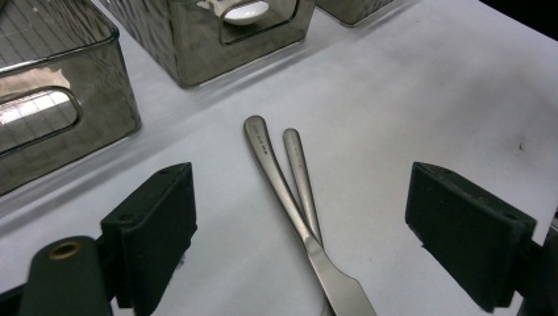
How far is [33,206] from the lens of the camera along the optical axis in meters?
0.166

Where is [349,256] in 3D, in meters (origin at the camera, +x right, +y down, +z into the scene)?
(0.046, 0.064, 0.186)

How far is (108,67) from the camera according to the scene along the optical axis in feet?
0.502

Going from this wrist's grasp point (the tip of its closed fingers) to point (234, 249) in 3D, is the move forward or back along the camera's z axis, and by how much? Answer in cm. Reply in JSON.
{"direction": "forward", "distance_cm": 6.1}

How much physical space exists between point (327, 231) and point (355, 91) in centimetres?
14.5

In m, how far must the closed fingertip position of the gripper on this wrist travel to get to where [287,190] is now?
0.085

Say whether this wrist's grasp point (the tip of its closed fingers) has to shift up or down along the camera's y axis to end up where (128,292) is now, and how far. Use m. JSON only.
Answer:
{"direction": "down", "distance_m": 0.024}

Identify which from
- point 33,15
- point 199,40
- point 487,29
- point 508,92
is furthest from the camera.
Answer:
point 487,29

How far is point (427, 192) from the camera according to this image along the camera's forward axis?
0.283 ft

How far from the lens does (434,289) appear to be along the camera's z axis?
18.5 centimetres

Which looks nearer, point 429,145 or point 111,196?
point 111,196

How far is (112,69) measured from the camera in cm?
15.6

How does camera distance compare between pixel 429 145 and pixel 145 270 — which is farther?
pixel 429 145

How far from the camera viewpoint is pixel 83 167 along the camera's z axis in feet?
0.603

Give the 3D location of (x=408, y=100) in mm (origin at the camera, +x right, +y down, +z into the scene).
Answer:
(128, -57, 281)

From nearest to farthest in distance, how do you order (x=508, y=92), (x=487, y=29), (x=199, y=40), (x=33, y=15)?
(x=199, y=40) → (x=33, y=15) → (x=508, y=92) → (x=487, y=29)

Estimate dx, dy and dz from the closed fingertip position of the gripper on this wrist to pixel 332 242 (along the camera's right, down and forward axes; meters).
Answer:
(0.026, 0.048, 0.075)

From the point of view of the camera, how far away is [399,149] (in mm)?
244

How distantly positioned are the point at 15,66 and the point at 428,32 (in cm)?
40.6

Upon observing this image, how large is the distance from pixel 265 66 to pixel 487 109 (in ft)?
0.776

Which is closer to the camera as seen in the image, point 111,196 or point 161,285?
point 161,285

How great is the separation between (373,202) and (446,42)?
27.0 centimetres

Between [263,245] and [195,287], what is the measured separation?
0.046 meters

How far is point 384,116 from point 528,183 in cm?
13.8

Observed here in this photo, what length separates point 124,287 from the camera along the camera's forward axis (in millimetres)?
66

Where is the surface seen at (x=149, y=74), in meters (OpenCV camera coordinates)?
(-0.108, -0.070, 0.237)

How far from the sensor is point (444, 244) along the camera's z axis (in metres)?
0.081
